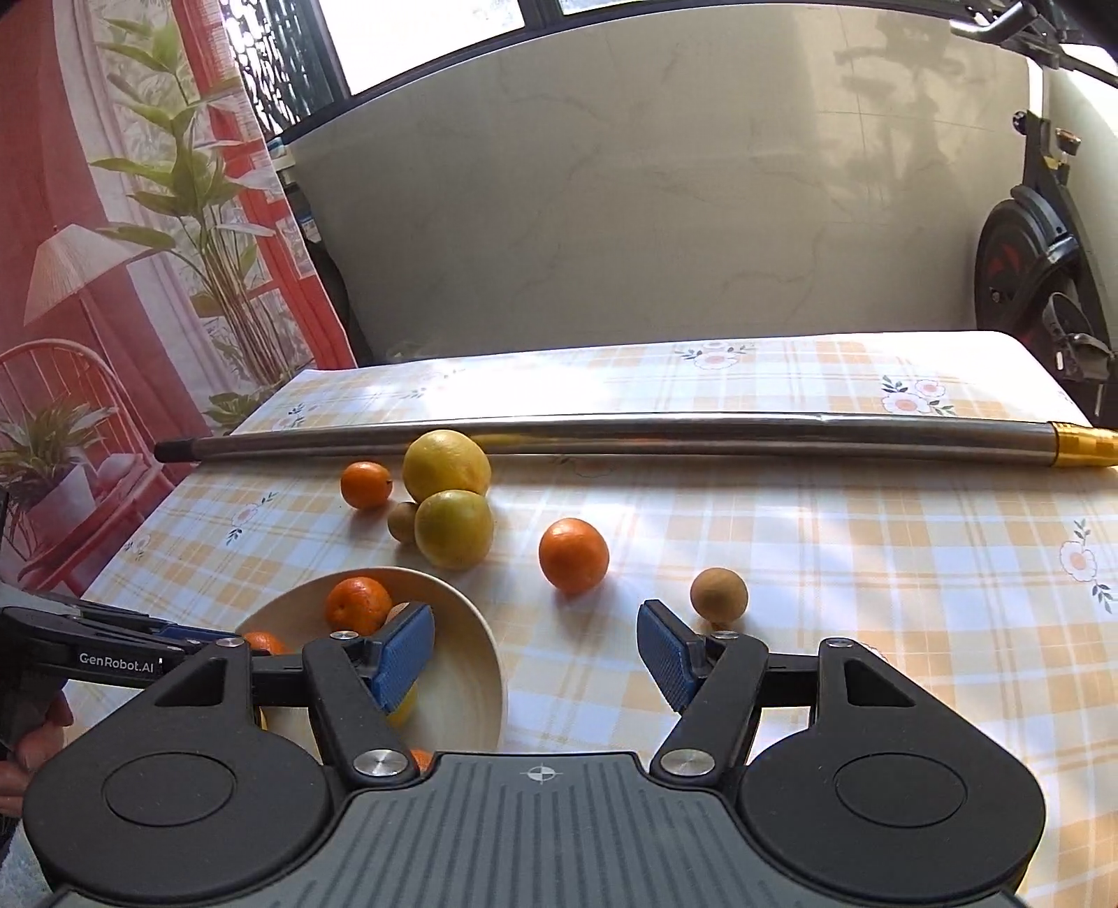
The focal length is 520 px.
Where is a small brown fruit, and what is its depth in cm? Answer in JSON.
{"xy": [718, 594], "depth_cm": 22.3}
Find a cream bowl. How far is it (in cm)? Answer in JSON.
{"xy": [465, 675], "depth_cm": 24.2}
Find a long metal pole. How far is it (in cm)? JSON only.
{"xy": [629, 430], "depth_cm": 33.6}
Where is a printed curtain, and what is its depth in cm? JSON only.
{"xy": [140, 280], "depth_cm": 69.4}
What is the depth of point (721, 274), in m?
1.278
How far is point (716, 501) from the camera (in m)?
0.298
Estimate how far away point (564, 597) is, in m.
0.275
